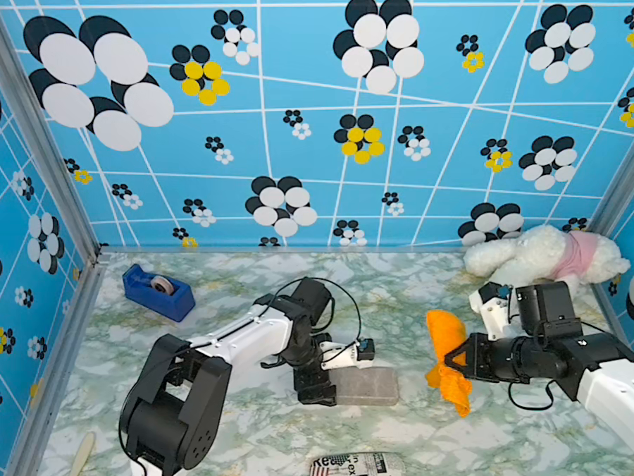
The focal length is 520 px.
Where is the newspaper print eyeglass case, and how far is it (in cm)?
(339, 472), 86.1 cm
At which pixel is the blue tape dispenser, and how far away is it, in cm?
(173, 300), 106.3 cm
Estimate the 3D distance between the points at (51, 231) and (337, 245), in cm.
64.4
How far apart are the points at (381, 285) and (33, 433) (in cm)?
76.4
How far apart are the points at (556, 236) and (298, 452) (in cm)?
69.6
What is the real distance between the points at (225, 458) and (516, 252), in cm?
74.1
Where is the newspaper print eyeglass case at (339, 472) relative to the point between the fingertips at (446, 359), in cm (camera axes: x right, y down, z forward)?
-17.2, 18.8, 1.8
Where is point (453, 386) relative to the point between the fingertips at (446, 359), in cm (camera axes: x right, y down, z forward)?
0.5, 4.0, -2.1
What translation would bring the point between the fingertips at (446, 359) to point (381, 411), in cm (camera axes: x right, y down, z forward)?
-8.7, 11.1, 12.5
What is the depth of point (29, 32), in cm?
87.9
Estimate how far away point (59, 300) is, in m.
1.15
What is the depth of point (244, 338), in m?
0.65
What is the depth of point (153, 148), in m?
1.07
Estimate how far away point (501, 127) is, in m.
1.03
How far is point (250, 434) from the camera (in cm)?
94.1
